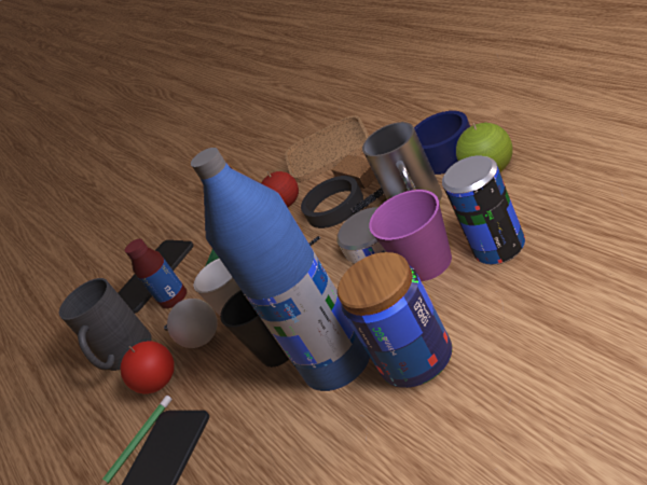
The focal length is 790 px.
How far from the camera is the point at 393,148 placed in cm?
111.3

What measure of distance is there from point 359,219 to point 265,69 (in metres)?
0.778

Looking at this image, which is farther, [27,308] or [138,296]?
[27,308]

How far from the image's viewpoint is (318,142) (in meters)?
1.384

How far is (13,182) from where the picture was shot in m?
1.917

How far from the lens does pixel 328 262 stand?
1.108 m

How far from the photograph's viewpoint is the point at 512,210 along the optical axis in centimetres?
92.4

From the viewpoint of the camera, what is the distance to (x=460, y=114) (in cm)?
115.5

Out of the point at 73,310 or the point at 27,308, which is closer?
the point at 73,310

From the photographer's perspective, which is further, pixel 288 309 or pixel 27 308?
pixel 27 308

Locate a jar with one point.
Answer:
(395, 319)

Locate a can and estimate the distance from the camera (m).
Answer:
(484, 209), 0.897 m

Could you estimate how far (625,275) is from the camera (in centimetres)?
84.7

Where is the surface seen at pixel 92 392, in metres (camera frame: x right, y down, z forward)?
(-0.322, 0.210, 1.123)

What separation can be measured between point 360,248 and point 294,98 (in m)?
0.616

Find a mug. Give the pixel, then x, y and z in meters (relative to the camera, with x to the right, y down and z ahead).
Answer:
[102,323], at (-0.299, 0.110, 1.090)

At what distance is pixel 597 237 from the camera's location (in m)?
0.909

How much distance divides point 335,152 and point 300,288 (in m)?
0.538

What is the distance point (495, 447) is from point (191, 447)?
0.370m

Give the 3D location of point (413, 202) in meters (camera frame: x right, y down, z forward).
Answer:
(0.114, -0.051, 1.000)
